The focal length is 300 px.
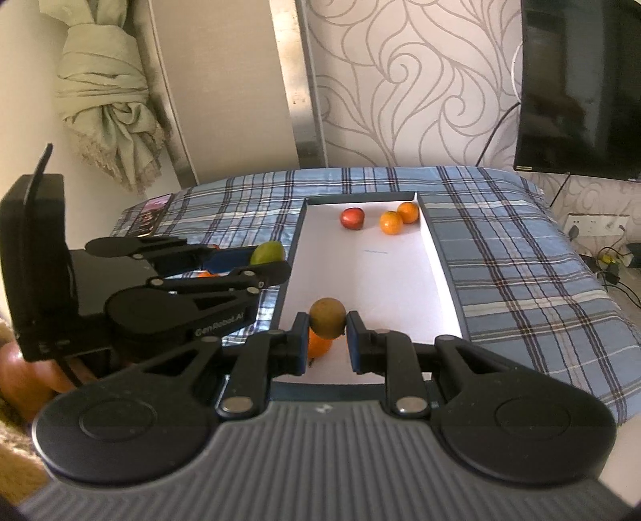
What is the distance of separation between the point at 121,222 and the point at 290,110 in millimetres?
477

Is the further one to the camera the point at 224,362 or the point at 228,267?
the point at 228,267

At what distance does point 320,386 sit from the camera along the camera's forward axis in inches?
8.45

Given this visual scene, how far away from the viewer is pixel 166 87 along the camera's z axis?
561mm

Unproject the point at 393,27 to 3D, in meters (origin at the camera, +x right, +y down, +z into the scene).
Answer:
(0.143, -0.464, 0.490)

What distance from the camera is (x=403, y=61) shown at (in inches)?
21.11

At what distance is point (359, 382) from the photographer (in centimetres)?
24.6

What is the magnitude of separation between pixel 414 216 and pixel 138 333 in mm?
379

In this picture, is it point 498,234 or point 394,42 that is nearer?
point 498,234

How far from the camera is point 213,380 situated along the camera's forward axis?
0.072 meters

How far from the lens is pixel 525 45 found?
38.7 centimetres

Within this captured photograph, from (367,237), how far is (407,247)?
2.29 inches

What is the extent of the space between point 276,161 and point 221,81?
0.232 m

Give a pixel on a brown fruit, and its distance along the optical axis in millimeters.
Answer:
(327,318), 133 millimeters

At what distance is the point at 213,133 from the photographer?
0.637 m

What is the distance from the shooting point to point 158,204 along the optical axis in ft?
1.972

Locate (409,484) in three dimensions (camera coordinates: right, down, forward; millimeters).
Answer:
(13, 38, 35)

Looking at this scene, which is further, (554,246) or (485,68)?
(485,68)
